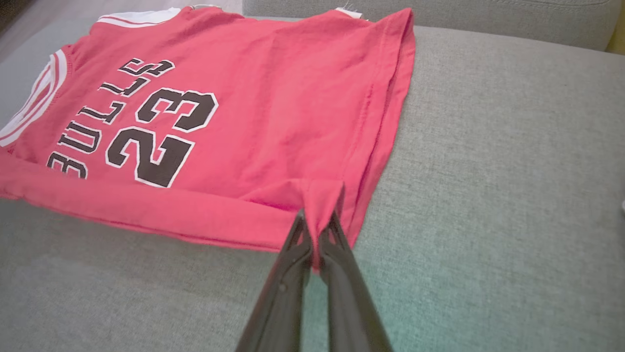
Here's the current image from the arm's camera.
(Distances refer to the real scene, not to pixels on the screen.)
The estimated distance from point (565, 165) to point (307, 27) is 0.23 metres.
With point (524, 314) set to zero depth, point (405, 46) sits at 0.09 metres.
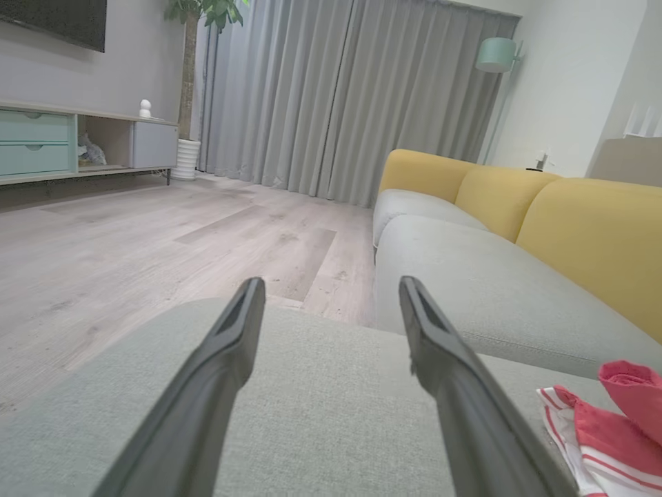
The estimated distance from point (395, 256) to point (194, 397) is 1.02 metres.
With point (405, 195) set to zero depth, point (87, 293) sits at -1.31 metres.
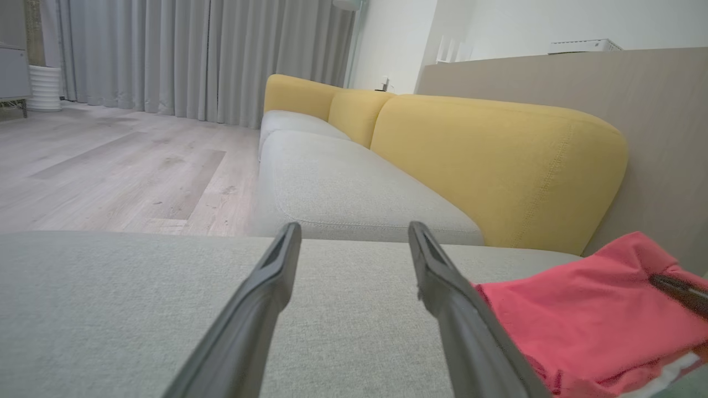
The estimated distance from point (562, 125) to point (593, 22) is 0.84 metres.
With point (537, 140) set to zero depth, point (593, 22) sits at 0.37 metres.
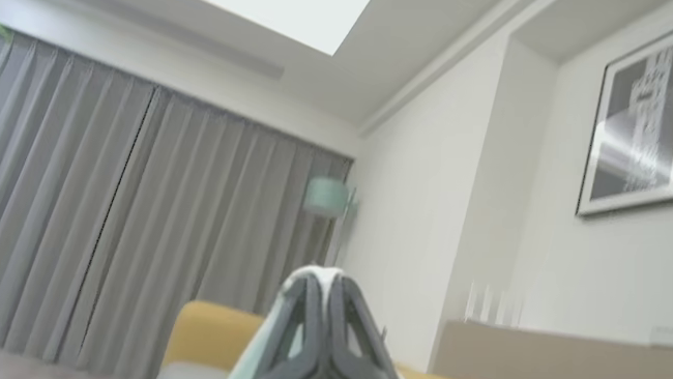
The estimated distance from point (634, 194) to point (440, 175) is 0.94 metres.
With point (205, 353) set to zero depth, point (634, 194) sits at -1.01 metres.
